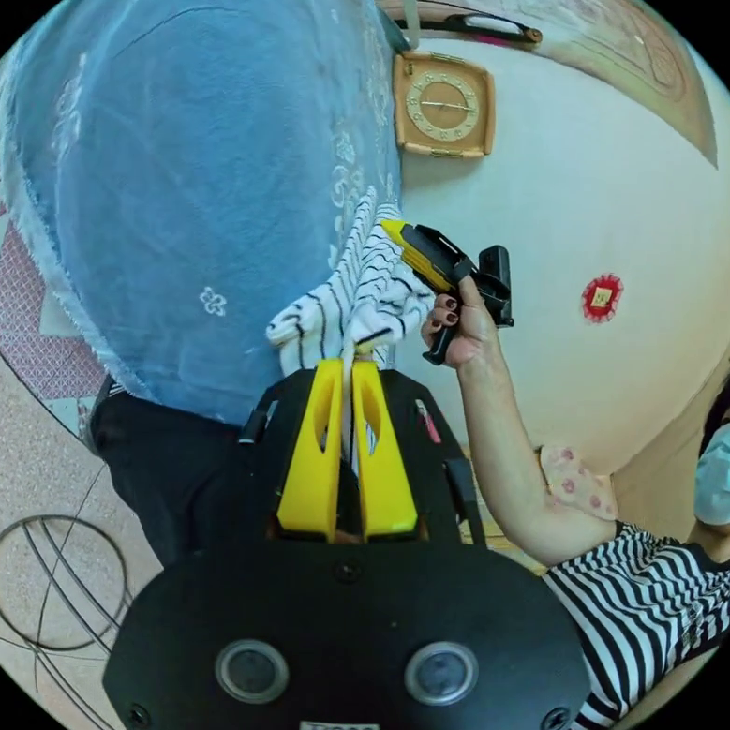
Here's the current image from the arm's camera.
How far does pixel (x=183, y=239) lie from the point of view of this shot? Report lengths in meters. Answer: 0.193 m or so.
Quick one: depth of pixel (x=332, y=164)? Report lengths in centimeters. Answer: Maybe 28.8 cm.
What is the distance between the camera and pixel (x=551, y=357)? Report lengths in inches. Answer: Pixel (x=551, y=357) sits about 67.1 in away.
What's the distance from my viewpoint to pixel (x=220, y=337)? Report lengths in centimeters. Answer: Roughly 28.2 cm from the viewpoint.
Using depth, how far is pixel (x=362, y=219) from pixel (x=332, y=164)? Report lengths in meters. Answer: Somewhere around 0.178 m.
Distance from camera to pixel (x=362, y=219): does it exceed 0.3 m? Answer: yes
